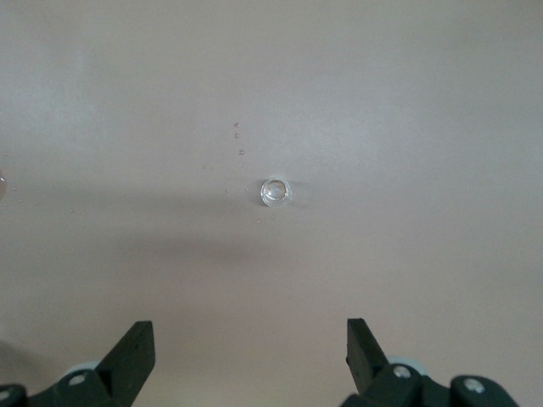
Guess how far the spot at pixel (x=255, y=376) is from the lens. Tell me briefly.

Its depth is about 65.5 centimeters.

Please tell me the depth of the spot at pixel (x=413, y=22) as seen from the camera. Tell me briefly.

56.2 centimeters.

Need depth of the spot at pixel (x=211, y=165) from the camera. Tell me briefly.

59.7 centimeters.

Could you work out the distance between the spot at pixel (x=184, y=340) and the spot at pixel (x=506, y=387)? Tell me briefly.

About 65.6 centimeters apart.

Give the 3D distance separating the spot at pixel (x=400, y=227) and the spot at pixel (x=413, y=22). Tell me briefly.

Around 36.2 centimeters, point to point.

Would you say the spot at pixel (x=400, y=227) sits under 37 centimeters away from the camera? (yes/no)

no

Where along the depth axis is the spot at pixel (x=506, y=387), counting from the camera? Tell me briefly.

It's roughly 65.9 centimeters from the lens.

Give the depth of the spot at pixel (x=184, y=340) relative to the camera. Tell me briefly.

Roughly 64.4 centimeters.

